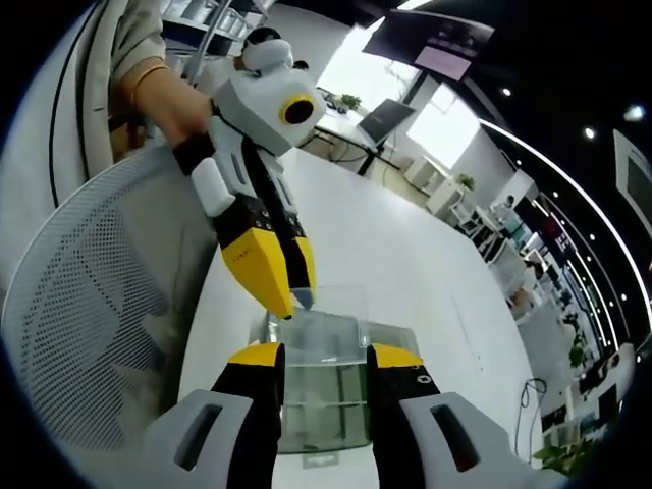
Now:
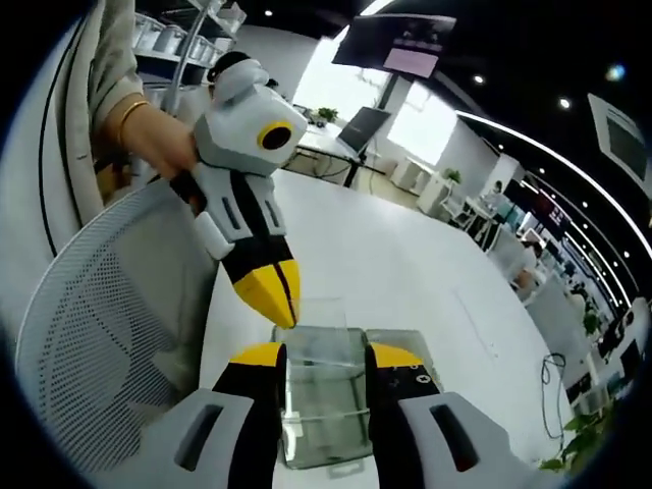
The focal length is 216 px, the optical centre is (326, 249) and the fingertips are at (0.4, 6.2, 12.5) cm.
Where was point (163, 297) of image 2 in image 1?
[160, 260]
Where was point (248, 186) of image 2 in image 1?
[259, 159]
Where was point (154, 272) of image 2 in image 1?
[154, 234]
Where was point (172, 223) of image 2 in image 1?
[179, 188]
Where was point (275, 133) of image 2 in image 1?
[298, 107]
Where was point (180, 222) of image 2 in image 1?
[187, 188]
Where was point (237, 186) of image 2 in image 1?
[248, 157]
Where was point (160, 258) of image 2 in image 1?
[162, 220]
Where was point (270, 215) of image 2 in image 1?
[282, 192]
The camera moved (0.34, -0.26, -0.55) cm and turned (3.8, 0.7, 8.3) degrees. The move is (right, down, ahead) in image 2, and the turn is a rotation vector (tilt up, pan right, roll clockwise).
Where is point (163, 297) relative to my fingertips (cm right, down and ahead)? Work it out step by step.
In image 1: (160, 260)
Lens distortion: too large to triangulate
Depth: about 19.4 cm
Right of the camera: about -19.0 cm
Down from the camera: about 5.7 cm
From the fingertips = (right, down, depth) - fingertips = (-19.0, 5.7, 19.4) - (0.4, 6.2, 12.5) = (-19.4, -0.5, 6.9) cm
Would the fingertips close on that exact spot? no
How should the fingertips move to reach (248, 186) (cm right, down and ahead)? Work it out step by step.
In image 1: (259, 159)
Lens distortion: small
With the camera's turn undone = (259, 159) rotated by (-3.8, -0.7, -8.3) degrees = (247, 185)
Disparity in x = 247 - 248 = -1 px, too small to triangulate
Depth: about 16.3 cm
Right of the camera: about -6.4 cm
Down from the camera: about -5.1 cm
From the fingertips = (right, down, depth) - fingertips = (-6.4, -5.1, 16.3) - (0.4, 6.2, 12.5) = (-6.8, -11.3, 3.8) cm
Would the fingertips close on that exact spot? no
